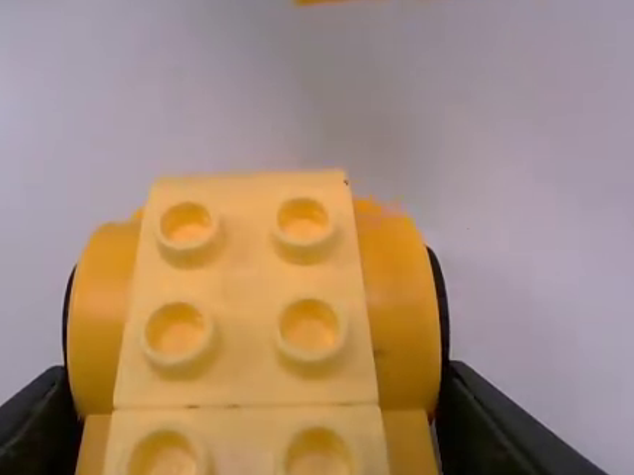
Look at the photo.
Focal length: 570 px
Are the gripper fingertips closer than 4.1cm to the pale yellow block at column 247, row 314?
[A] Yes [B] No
A
